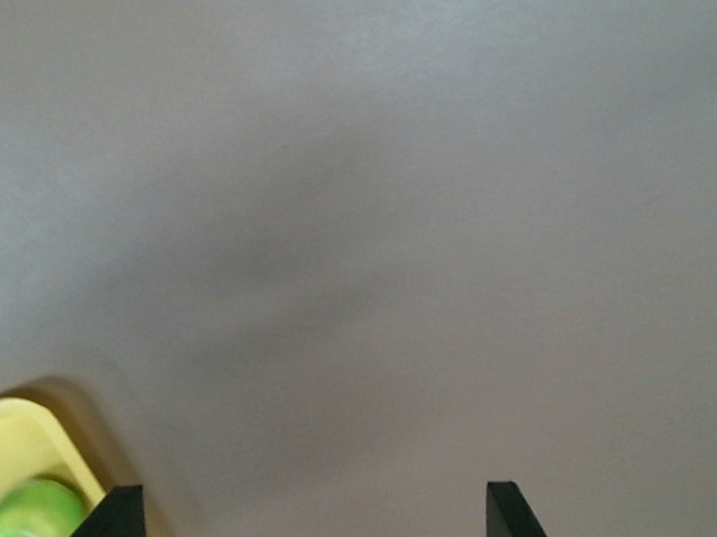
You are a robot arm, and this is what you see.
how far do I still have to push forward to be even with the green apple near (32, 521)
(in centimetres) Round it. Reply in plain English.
Close to 31 cm.
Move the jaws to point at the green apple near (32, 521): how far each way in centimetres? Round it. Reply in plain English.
26 cm left and 18 cm down should do it.
